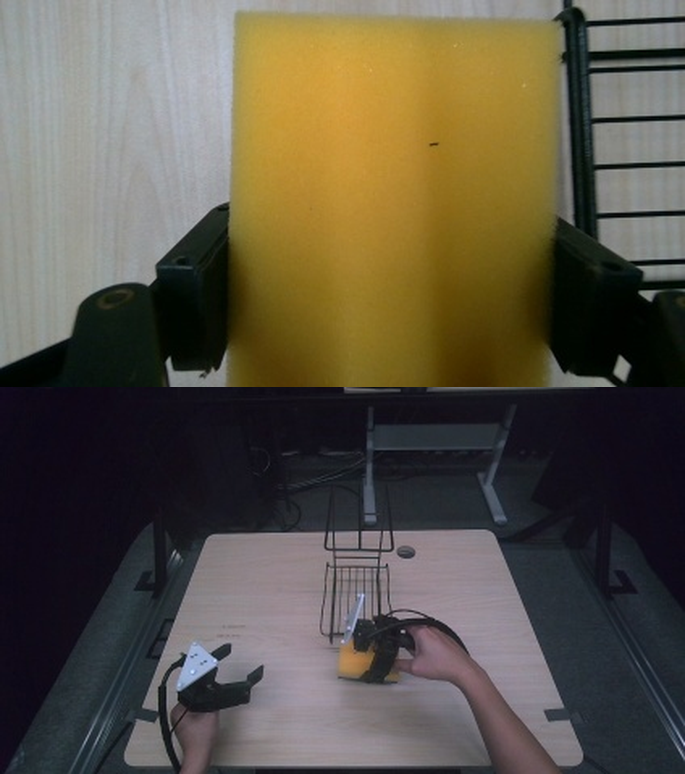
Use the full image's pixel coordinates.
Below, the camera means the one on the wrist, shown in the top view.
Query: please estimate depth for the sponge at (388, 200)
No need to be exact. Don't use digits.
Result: seventy-two millimetres
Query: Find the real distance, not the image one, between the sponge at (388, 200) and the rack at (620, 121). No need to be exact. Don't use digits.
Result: one hundred fifty-four millimetres
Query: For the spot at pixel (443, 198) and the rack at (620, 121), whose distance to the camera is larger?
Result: the rack at (620, 121)
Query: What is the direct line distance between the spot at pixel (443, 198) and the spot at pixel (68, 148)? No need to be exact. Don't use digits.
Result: one hundred sixty-seven millimetres
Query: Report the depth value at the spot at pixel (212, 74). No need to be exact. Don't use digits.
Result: one hundred fifty-seven millimetres
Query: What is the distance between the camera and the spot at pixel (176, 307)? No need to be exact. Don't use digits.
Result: sixty-six millimetres
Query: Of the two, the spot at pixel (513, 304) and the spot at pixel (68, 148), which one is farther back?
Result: the spot at pixel (68, 148)
